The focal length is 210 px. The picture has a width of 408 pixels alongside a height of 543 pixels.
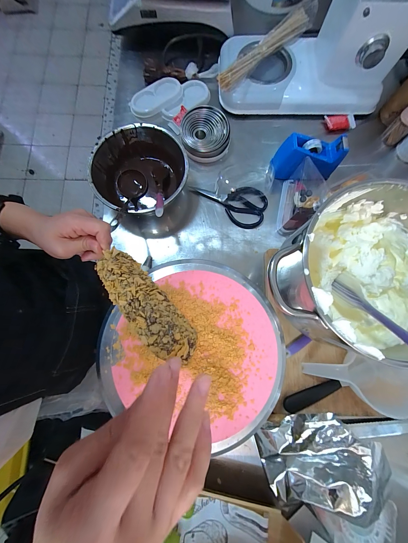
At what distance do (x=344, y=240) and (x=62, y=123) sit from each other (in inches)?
70.55

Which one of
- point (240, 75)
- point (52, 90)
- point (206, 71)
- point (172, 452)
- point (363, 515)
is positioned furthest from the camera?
point (52, 90)

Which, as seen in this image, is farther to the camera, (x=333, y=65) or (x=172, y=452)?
(x=333, y=65)

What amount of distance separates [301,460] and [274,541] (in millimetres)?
193

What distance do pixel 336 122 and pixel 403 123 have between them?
142 millimetres

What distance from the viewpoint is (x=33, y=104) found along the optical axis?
1.377 m

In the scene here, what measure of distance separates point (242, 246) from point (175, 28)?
1.948 ft

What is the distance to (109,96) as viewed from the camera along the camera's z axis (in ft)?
4.602

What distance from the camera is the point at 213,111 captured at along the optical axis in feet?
1.643

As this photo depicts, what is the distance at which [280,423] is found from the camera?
386 millimetres

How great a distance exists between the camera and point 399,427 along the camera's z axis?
1.409 feet

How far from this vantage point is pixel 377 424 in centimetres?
42.4

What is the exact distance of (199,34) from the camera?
553mm

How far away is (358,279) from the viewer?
33.4 cm

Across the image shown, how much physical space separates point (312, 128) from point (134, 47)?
0.542 meters

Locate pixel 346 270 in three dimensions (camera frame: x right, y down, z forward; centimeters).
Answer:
(23.3, -0.1, 34.6)

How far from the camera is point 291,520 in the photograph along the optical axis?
38.9 centimetres

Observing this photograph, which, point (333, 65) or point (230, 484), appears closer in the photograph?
point (230, 484)

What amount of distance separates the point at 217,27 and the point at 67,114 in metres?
1.314

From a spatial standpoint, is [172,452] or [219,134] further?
[219,134]

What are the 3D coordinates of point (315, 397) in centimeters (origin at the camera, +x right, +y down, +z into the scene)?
(22.0, 24.9, 41.5)

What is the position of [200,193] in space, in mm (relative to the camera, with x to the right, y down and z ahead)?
(-9, -192, 521)

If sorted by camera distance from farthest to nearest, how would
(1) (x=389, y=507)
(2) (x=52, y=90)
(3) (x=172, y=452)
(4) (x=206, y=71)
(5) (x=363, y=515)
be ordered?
1. (2) (x=52, y=90)
2. (4) (x=206, y=71)
3. (1) (x=389, y=507)
4. (5) (x=363, y=515)
5. (3) (x=172, y=452)
